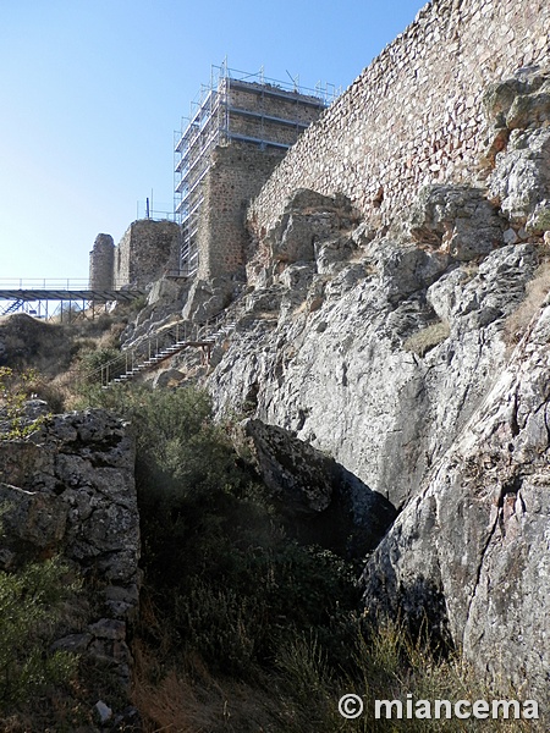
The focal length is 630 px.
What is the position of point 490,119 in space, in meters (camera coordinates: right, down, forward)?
(3.11, -3.57, 9.10)

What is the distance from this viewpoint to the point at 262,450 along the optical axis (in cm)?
797

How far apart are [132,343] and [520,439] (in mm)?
15730

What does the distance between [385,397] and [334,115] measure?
32.8 feet

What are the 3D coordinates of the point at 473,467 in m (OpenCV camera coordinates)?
(1.56, 0.79, 4.95)

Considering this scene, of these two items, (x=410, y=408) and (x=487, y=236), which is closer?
(x=410, y=408)

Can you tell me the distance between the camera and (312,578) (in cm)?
599

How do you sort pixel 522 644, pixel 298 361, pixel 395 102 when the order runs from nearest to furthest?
pixel 522 644 → pixel 298 361 → pixel 395 102

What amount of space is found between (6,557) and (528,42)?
31.5 ft

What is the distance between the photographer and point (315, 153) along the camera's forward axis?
1616cm

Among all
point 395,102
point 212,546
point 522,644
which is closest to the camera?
point 522,644

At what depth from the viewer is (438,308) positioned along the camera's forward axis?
8.23 m

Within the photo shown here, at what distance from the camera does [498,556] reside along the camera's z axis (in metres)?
4.41

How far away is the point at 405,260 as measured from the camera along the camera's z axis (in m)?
9.21

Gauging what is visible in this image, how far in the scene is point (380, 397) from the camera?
306 inches

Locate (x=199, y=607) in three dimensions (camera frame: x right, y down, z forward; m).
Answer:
(-0.65, 2.09, 5.47)

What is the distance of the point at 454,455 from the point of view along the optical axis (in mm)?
5273

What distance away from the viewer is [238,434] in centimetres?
839

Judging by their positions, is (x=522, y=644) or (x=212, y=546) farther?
(x=212, y=546)

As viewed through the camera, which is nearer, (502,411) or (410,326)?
(502,411)

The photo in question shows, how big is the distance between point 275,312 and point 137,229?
15428mm

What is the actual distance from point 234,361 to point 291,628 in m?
7.61

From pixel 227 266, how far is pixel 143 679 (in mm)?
15941
